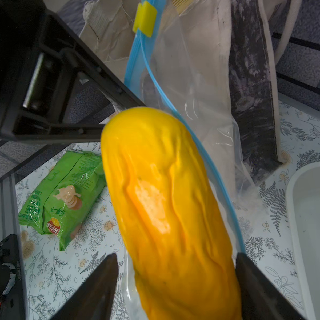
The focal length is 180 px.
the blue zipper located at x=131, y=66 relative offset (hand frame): 0.03 metres left, then 0.09 metres up, then 0.07 metres forward
